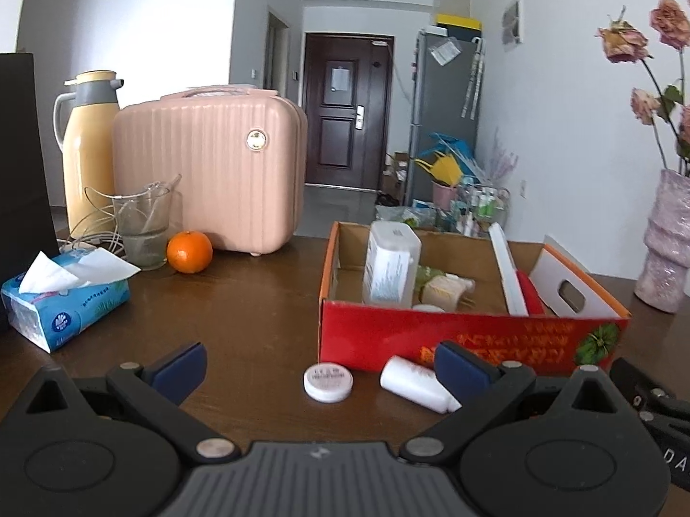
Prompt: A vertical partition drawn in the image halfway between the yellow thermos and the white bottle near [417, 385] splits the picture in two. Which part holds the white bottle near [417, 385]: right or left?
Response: right

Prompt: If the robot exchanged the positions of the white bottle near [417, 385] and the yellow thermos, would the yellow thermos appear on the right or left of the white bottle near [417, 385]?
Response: right

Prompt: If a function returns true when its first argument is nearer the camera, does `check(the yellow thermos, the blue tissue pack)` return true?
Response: no

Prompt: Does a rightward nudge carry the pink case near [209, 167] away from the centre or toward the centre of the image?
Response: toward the centre

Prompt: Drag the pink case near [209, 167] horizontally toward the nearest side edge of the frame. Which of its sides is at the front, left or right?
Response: left

